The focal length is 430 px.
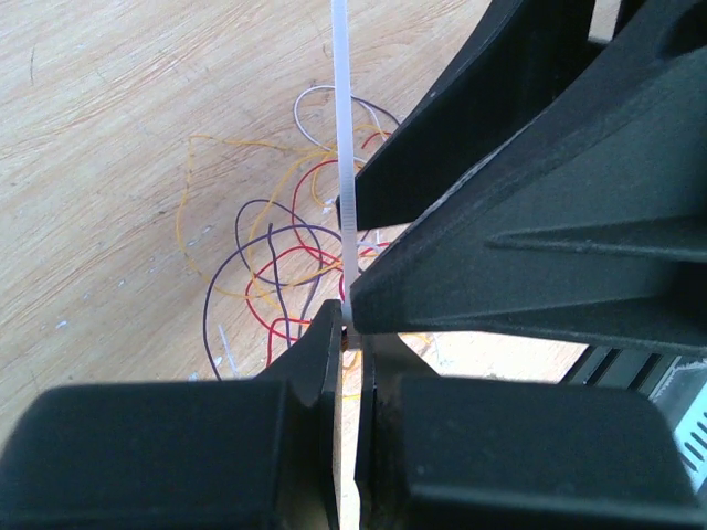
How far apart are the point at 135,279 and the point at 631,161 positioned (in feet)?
1.175

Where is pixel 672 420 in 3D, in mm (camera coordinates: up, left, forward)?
(-128, -264, 355)

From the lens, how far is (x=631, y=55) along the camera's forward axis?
6.9cm

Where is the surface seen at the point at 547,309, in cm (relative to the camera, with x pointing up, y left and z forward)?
(-1.0, -4.4, 9.8)

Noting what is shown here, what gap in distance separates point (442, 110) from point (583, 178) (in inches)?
2.36

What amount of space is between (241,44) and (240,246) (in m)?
0.213

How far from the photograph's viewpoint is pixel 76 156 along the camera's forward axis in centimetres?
37.6

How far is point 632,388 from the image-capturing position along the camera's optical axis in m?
0.367

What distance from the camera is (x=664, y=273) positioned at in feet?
0.309

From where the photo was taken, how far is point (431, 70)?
0.443 metres

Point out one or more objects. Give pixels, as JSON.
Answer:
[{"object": "white zip tie", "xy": [345, 166]}, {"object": "wires", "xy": [263, 256]}]

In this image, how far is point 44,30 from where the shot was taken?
0.409 meters

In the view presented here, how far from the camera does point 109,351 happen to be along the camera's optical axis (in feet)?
1.092

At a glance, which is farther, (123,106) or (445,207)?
(123,106)

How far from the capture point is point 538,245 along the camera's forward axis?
0.086 m

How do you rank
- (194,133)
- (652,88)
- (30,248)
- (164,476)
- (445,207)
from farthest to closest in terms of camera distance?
(194,133) → (30,248) → (445,207) → (652,88) → (164,476)

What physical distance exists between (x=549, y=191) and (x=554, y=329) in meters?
0.033

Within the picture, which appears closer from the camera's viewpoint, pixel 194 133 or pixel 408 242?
pixel 408 242
